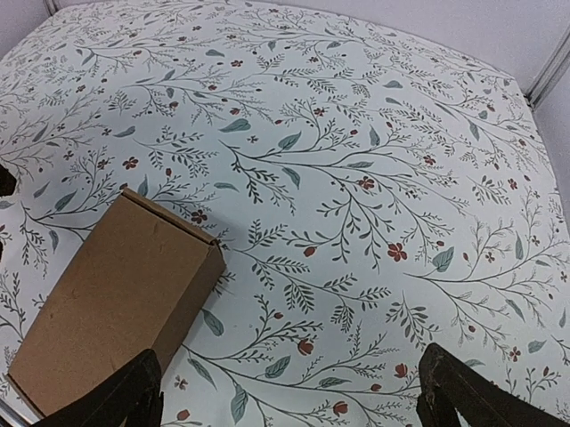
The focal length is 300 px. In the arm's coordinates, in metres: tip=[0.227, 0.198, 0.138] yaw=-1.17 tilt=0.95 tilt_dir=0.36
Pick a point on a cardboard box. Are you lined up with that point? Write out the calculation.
Cardboard box: pixel (129, 295)
Where the gripper would land if lowered vertically: (280, 368)
Offset right in the image ≈ -0.100 m
Offset up in the image ≈ 0.040 m
Image right, in the arm's axes = (cos(yaw), sin(yaw)) = (cos(-1.17), sin(-1.17)) = (0.390, -0.921)
Image up, in the arm's axes = (-sin(yaw), cos(yaw)) = (0.921, 0.390)
Move = offset right × image right + offset up × image up = -0.100 × (0.390, -0.921) + 0.040 × (0.921, 0.390) = (-0.002, 0.108) m
Target = tip + move = (0.227, 0.198) + (-0.002, 0.108) = (0.225, 0.306) m
Length of the move = √((-0.002)² + 0.108²) = 0.108 m
Lined up (within 0.02 m)? 0.108 ≥ 0.02, so no
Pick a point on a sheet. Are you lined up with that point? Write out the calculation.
Sheet: pixel (362, 165)
Where the gripper would land if lowered vertically: (280, 368)
Offset right in the image ≈ 0.086 m
Offset up in the image ≈ 0.190 m
Image right, in the arm's axes = (cos(yaw), sin(yaw)) = (cos(-1.17), sin(-1.17)) = (0.390, -0.921)
Image up, in the arm's axes = (-sin(yaw), cos(yaw)) = (0.921, 0.390)
Move = offset right × image right + offset up × image up = 0.086 × (0.390, -0.921) + 0.190 × (0.921, 0.390) = (0.209, -0.005) m
Target = tip + move = (0.227, 0.198) + (0.209, -0.005) = (0.436, 0.193) m
Length of the move = √(0.209² + (-0.005)²) = 0.209 m
Lined up (within 0.02 m)? 0.209 ≥ 0.02, so no
